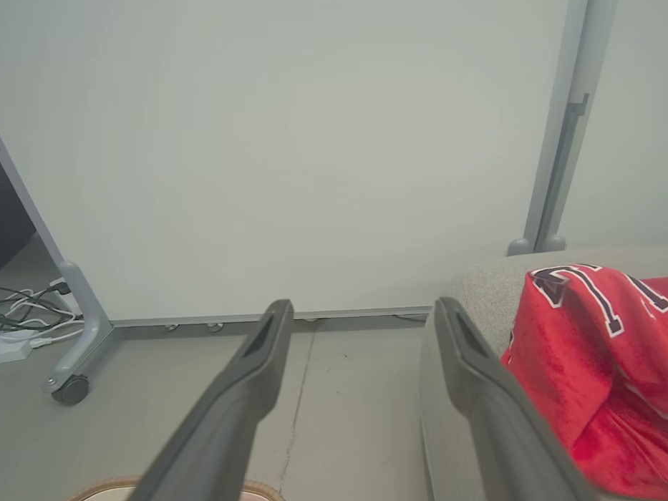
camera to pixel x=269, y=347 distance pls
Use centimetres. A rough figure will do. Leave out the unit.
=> 9
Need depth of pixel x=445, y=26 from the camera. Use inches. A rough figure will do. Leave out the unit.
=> 22
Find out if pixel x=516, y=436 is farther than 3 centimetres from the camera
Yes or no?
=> yes
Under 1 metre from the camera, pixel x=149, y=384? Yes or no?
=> yes
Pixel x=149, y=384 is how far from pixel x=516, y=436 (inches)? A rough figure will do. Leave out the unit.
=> 35
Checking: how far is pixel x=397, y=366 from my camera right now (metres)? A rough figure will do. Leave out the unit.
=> 0.75
